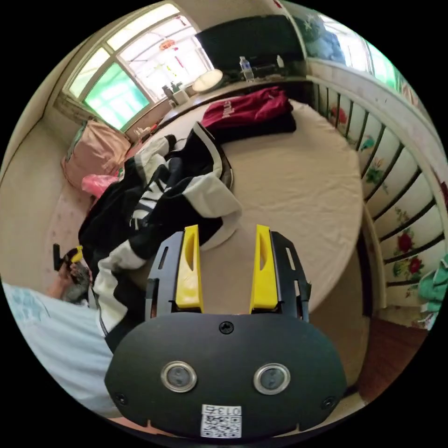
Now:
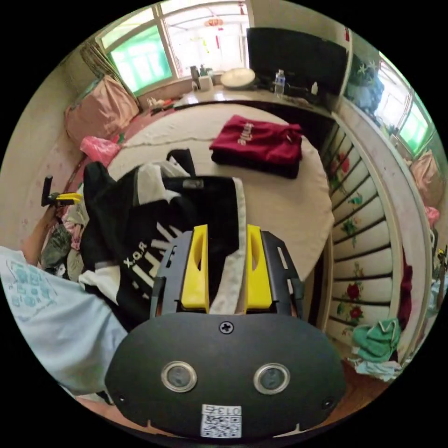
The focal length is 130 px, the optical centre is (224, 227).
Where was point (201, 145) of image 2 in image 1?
hidden
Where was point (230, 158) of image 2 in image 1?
[220, 135]
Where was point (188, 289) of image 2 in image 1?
moved
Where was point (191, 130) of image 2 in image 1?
[178, 135]
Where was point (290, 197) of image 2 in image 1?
[299, 146]
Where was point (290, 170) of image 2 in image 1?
[286, 123]
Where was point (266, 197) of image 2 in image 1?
[272, 154]
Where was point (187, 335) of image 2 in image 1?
on the gripper
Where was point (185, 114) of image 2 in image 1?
[170, 126]
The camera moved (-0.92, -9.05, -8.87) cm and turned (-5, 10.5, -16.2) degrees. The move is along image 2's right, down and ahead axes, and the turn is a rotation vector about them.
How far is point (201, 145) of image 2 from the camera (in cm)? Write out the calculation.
Same point in image 1: hidden, so can't triangulate
Depth by eye ≈ 52.3 cm
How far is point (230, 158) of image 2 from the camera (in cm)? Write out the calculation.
Same point in image 1: (220, 135)
Lens distortion: too large to triangulate
Depth by eye ≈ 42.8 cm
